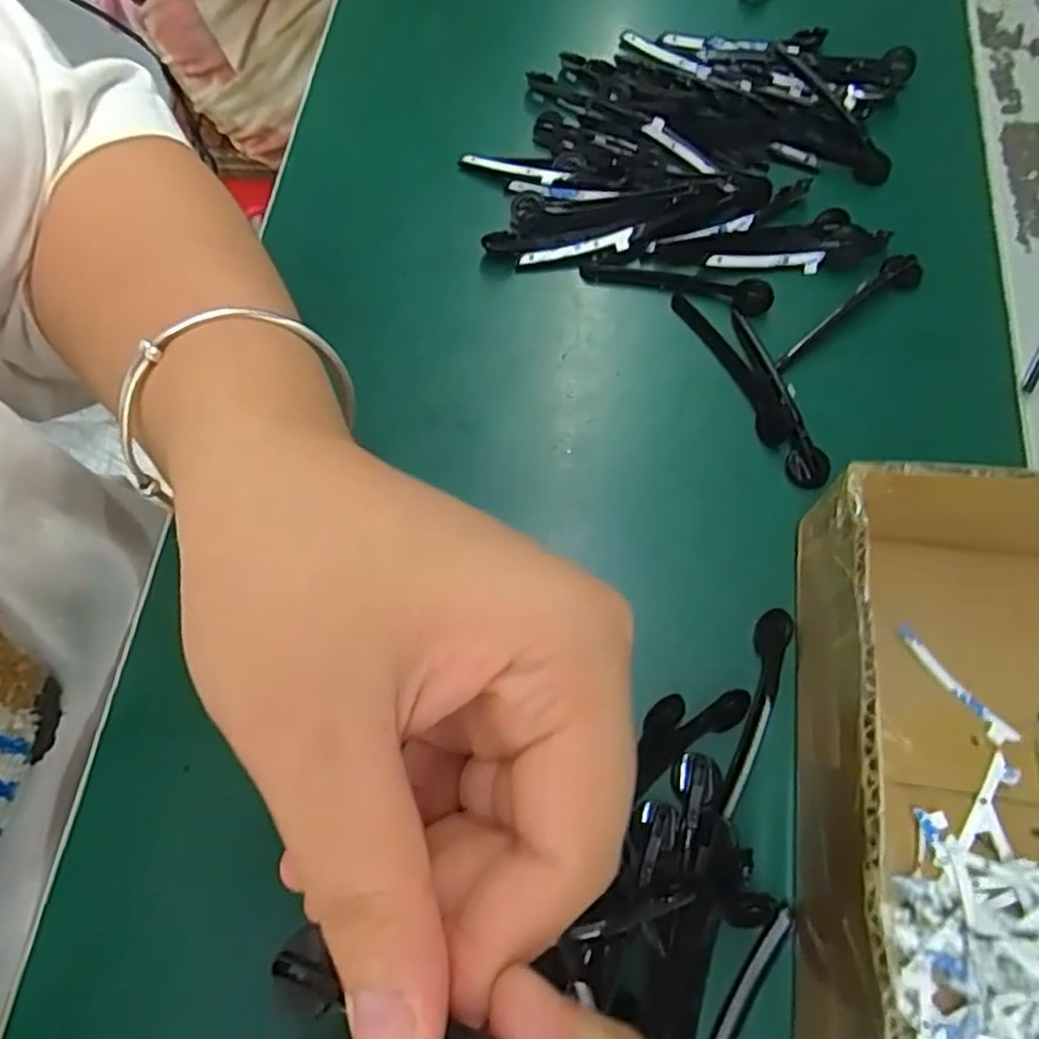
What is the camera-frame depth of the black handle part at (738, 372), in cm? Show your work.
Edge pixels: (678, 293), (780, 445)
True size across the line of sight ≈ 6.8 cm
Size in pixels = sqrt((780 - 678)^2 + (445 - 293)^2) = 183 px
Focal length ≈ 700 px
Distance = focal length * true size / size in pixels = 700 * 6.8 / 183 = 26.0 cm
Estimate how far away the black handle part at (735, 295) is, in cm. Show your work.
Edge pixels: (585, 282), (773, 300)
True size across the line of sight ≈ 7.5 cm
Size in pixels = sqrt((773 - 585)^2 + (300 - 282)^2) = 189 px
Distance = focal length * true size / size in pixels = 700 * 7.5 / 189 = 27.8 cm
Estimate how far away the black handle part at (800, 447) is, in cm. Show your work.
Edge pixels: (731, 313), (819, 489)
True size across the line of sight ≈ 7.1 cm
Size in pixels = sqrt((819 - 731)^2 + (489 - 313)^2) = 197 px
Distance = focal length * true size / size in pixels = 700 * 7.1 / 197 = 25.2 cm
